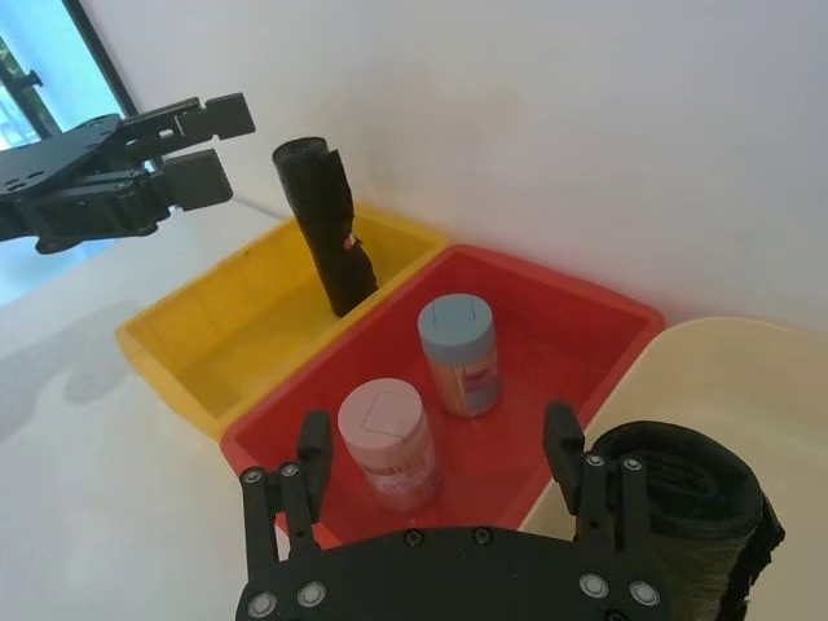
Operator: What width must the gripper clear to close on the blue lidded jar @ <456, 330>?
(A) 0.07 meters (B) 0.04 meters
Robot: B
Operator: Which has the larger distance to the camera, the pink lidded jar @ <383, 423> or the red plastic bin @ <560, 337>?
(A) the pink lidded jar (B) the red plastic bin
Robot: B
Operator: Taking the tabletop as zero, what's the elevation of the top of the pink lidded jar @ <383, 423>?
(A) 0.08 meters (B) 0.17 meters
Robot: A
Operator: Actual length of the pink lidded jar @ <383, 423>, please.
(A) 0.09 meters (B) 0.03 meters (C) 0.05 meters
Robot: A
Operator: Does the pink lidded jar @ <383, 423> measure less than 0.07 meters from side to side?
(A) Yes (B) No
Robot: A
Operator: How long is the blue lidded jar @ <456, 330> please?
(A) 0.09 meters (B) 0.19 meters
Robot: A
